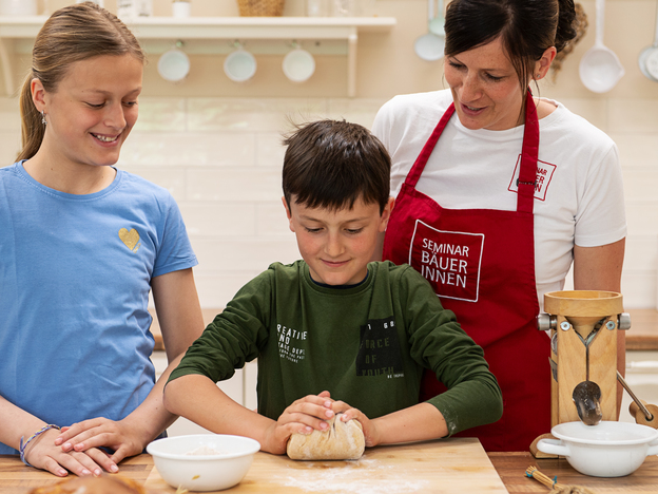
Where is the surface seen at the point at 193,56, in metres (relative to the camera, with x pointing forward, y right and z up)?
(2.66, -0.47, 0.67)

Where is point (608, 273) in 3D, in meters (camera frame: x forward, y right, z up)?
(1.32, 0.50, -0.05)

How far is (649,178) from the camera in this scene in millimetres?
2638

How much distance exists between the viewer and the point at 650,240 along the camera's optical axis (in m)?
2.65

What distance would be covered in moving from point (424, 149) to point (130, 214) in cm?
53

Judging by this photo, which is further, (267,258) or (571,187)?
(267,258)

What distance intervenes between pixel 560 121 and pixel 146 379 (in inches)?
33.7

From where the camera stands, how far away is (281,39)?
2.57m

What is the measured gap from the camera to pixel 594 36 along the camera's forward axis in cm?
260

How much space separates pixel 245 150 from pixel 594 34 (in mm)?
1297

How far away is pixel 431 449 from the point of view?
1051 millimetres

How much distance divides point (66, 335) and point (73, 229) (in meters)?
0.17

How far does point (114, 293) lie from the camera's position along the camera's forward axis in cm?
124

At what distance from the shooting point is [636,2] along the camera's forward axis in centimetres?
259

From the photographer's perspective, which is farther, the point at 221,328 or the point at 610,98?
the point at 610,98

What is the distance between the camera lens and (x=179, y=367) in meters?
1.13

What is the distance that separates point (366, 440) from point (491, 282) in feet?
1.40

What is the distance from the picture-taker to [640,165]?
8.65ft

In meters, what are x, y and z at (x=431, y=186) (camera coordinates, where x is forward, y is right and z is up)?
(1.38, 0.19, 0.11)

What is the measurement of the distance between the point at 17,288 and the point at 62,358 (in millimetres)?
129

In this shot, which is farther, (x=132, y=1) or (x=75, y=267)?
(x=132, y=1)
